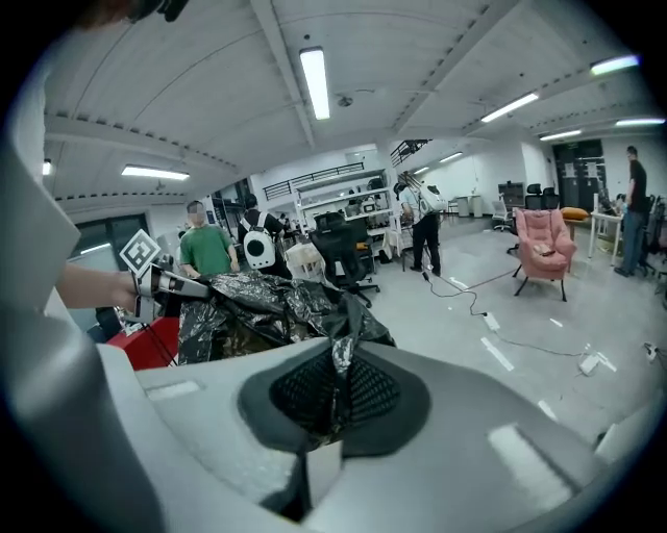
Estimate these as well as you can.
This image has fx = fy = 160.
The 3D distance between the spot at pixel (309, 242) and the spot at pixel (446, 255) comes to 8.5 feet.
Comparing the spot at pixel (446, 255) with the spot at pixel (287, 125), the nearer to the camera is the spot at pixel (287, 125).
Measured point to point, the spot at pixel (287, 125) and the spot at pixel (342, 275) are 8.8 feet apart.
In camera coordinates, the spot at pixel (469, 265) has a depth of 6.8 feet.
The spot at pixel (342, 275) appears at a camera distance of 5.6 feet.
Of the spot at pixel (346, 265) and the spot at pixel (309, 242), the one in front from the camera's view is the spot at pixel (346, 265).
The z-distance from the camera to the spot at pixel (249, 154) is 8.8 feet.
